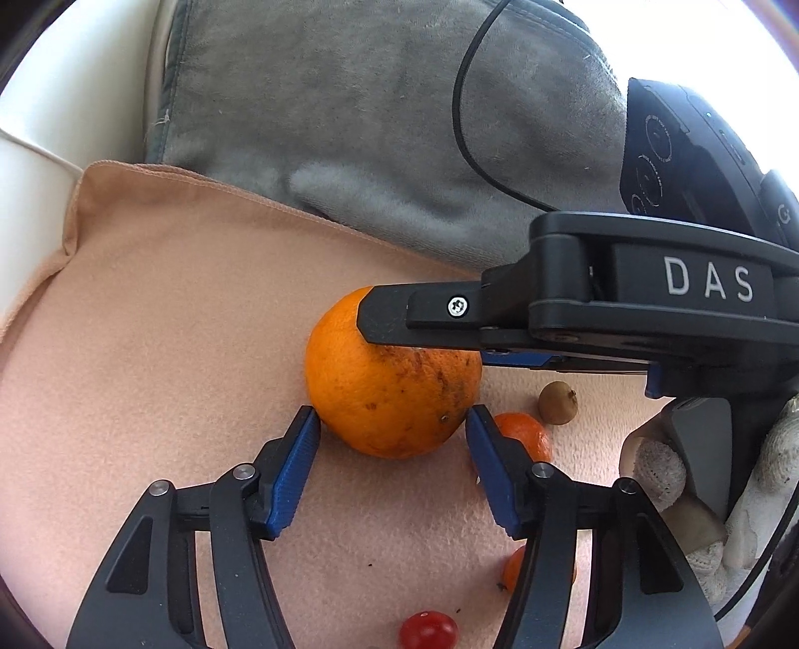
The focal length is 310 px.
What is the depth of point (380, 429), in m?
0.10
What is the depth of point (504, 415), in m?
0.14
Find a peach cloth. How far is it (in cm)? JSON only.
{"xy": [154, 359], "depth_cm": 11.0}
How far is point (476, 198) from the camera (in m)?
0.17
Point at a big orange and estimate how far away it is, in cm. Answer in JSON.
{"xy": [392, 402], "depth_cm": 9.8}
